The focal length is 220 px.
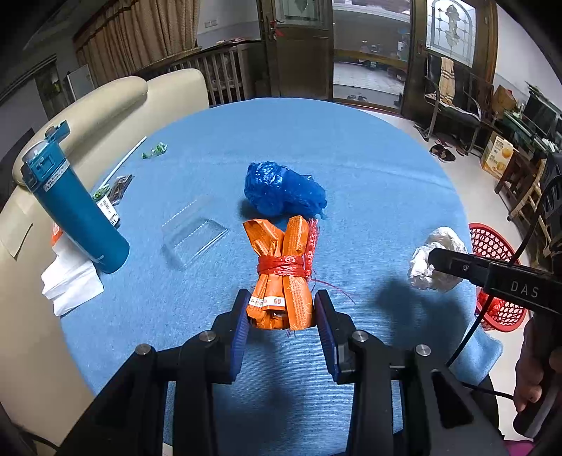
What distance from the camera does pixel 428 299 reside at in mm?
193

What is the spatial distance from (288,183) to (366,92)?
343.6cm

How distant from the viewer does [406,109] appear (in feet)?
6.21

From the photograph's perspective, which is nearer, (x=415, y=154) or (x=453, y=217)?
(x=453, y=217)

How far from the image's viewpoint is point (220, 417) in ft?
0.46

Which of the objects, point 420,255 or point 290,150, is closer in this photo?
point 420,255

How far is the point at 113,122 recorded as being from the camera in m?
0.42

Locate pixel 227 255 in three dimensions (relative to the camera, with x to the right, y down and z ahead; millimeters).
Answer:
(-63, 17, 249)

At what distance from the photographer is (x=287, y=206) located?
24.8cm

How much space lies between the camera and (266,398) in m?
0.15

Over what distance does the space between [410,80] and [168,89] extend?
8.041ft

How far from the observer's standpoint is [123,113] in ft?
1.46

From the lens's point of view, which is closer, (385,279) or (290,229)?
(290,229)

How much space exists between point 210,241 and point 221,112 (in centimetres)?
51.5

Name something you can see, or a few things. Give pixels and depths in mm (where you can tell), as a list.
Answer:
- teal bottle (74,203)
- crumpled blue plastic bag (283,189): 237 mm
- blue tablecloth (369,182): 313 mm
- straw (123,160): 459 mm
- clear plastic lid (193,239)
- cream sofa (116,102)

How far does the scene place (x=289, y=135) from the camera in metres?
0.42

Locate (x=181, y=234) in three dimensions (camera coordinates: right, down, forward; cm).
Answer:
(-13.7, -0.9, 27.5)

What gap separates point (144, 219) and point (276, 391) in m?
0.31
